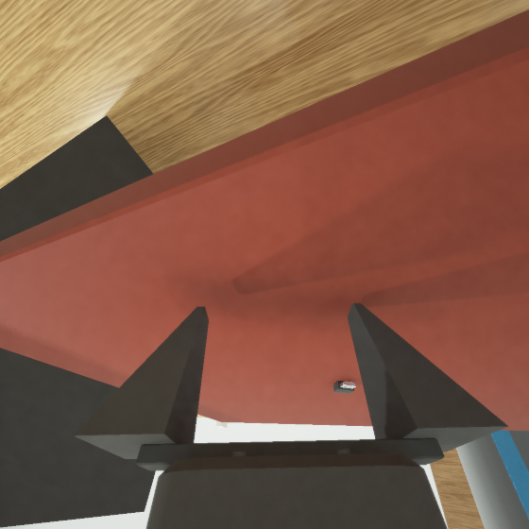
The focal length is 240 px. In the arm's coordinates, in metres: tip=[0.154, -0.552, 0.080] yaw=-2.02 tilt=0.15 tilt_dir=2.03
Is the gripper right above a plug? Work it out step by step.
Plug: at (344, 386)
Spot straight below the gripper: (278, 299)
Error right in the image ≈ 0.075 m
Error up in the image ≈ -0.153 m
Image right, in the arm's axes = (cos(yaw), sin(yaw)) = (cos(-2.02), sin(-2.02)) = (-0.434, -0.901)
Image up, in the arm's axes = (-sin(yaw), cos(yaw)) = (0.901, -0.434)
Move = error right × image right + error up × image up = 0.075 × (-0.434, -0.901) + (-0.153) × (0.901, -0.434) = (-0.170, -0.001) m
Goal = tip + move = (0.154, -0.552) + (-0.170, -0.001) = (-0.016, -0.553) m
Distance to move = √((-0.170)² + (-0.001)²) = 0.170 m
Lined up (within 0.02 m)? 0.170 ≥ 0.02, so no
